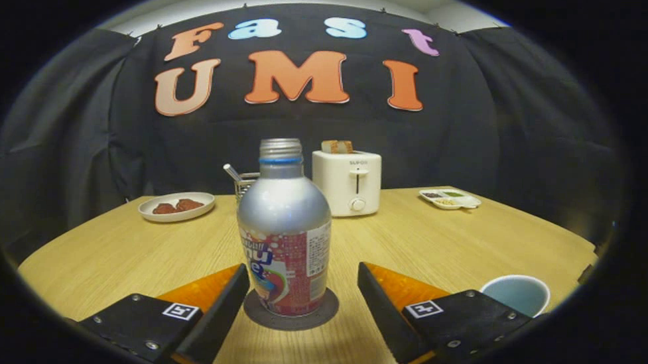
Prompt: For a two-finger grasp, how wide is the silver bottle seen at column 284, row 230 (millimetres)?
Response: 66 mm.

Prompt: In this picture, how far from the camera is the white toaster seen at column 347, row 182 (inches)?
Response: 17.4 in.

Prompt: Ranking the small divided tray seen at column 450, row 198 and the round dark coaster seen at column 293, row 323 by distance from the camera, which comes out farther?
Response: The small divided tray.

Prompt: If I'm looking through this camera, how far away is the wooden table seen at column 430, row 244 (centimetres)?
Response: 31.9 cm.

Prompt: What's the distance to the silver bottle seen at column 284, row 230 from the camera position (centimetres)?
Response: 14.0 cm.

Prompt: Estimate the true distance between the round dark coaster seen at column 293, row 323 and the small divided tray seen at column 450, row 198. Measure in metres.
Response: 0.552 m.

